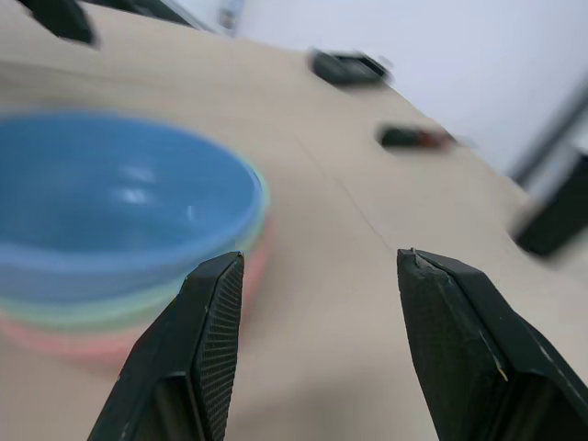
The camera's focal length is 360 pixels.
Pixel (x=523, y=253) and pixel (x=407, y=305): which is further from the camera?

Pixel (x=523, y=253)

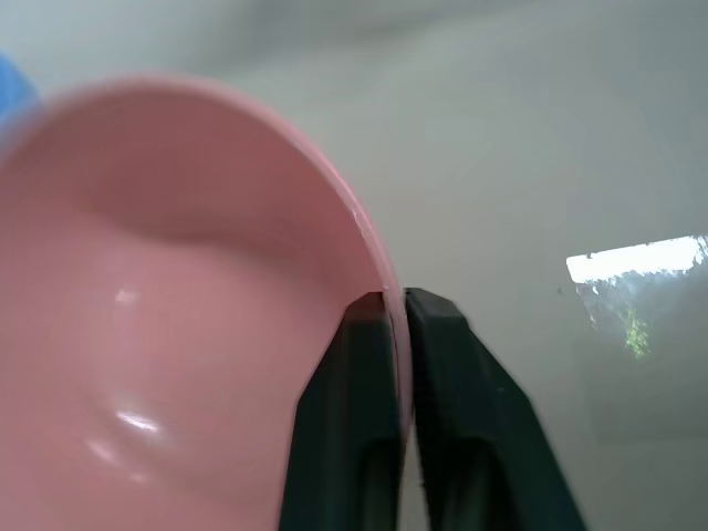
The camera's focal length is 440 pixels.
Pixel (x=184, y=309) and pixel (x=410, y=310): which is further from the camera?

Pixel (x=184, y=309)

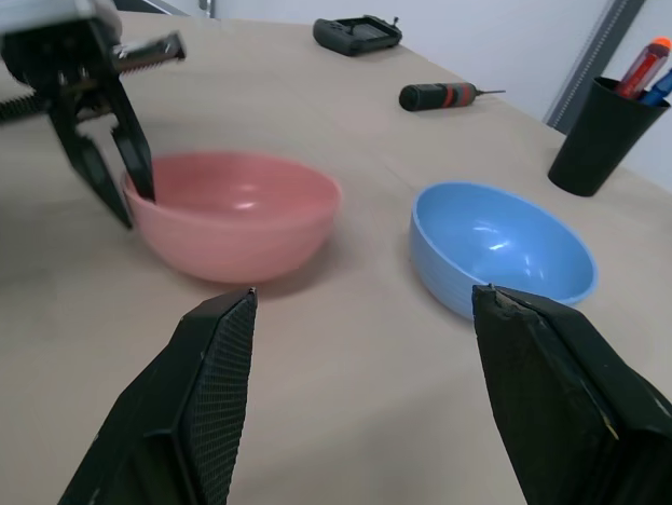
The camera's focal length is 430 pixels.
Pixel (x=219, y=413) and pixel (x=616, y=22): which is further from the camera?

Pixel (x=616, y=22)

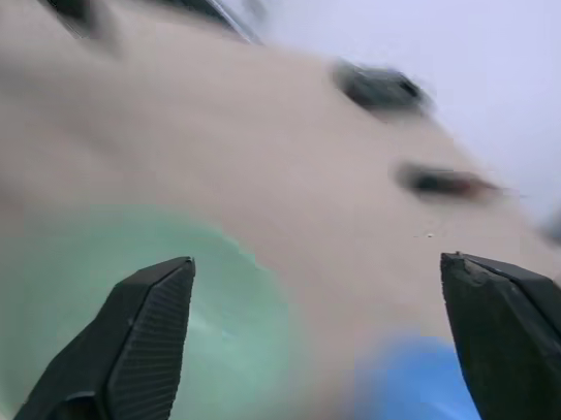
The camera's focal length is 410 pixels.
Pixel (x=407, y=193) and pixel (x=476, y=362): which is further from the camera?

Pixel (x=407, y=193)

